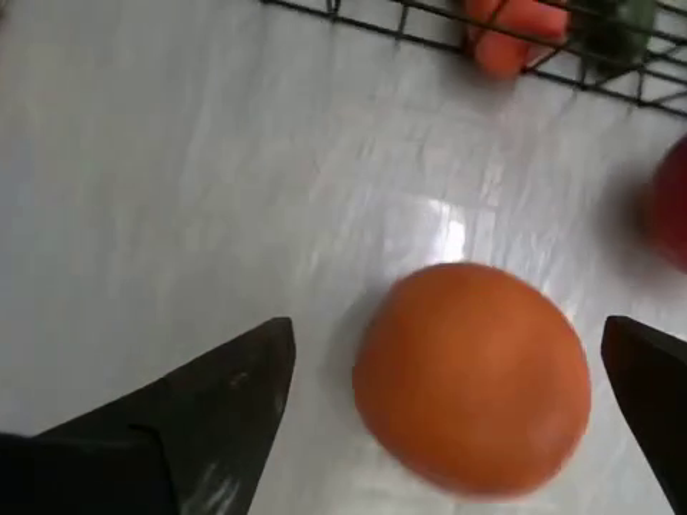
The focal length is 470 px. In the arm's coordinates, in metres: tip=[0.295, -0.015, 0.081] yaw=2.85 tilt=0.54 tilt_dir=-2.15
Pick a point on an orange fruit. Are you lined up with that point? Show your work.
Orange fruit: at (473, 375)
Where the gripper would land: (428, 337)
Gap right in the picture ≈ 0.012 m
Gap up in the picture ≈ -0.011 m
Picture right, in the arm's axes = (cos(yaw), sin(yaw)) = (cos(2.85), sin(2.85)) = (-0.958, 0.287)
Picture up, in the arm's axes = (-sin(yaw), cos(yaw)) = (-0.287, -0.958)
Move = gap right × picture right + gap up × picture up = 0.012 × (-0.958, 0.287) + (-0.011) × (-0.287, -0.958) = (-0.008, 0.014) m
Goal = tip + move = (0.295, -0.015) + (-0.008, 0.014) = (0.287, -0.001) m
Length of the move = √((-0.008)² + 0.014²) = 0.016 m
Lined up (within 0.02 m)? 0.016 < 0.02, so yes
